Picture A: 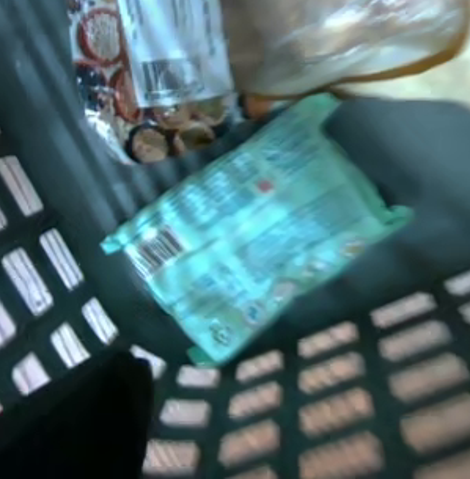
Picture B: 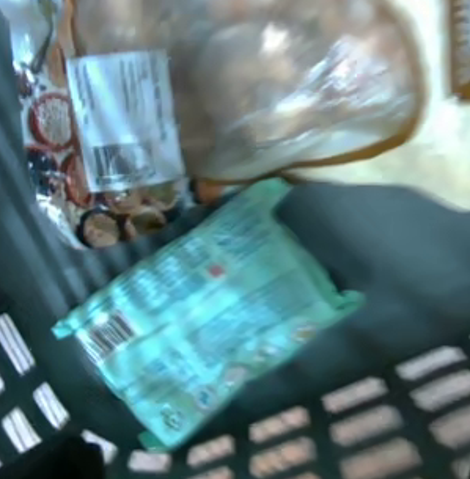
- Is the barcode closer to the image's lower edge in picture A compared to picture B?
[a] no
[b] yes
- [a]
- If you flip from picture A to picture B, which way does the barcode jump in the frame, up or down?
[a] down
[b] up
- [a]
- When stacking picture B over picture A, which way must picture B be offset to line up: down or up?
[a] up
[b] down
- [a]
